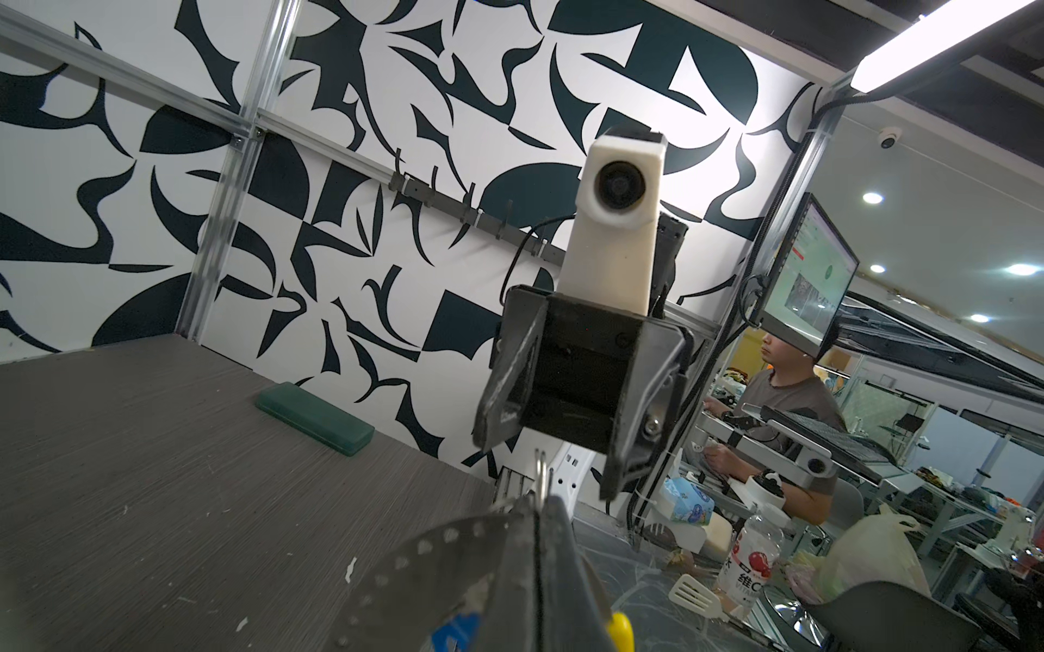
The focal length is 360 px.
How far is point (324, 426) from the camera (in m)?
0.627
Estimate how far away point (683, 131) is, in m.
0.717
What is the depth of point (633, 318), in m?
0.180
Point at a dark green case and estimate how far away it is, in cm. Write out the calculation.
Location: (314, 417)
Endpoints: (263, 389), (367, 445)
Size in the image = √((367 − 263)² + (445 − 389)²) = 118 px
True size ≈ 20.5 cm
Depth = focal length × true size ÷ size in the image = 360 × 20.5 ÷ 118 = 62.5 cm
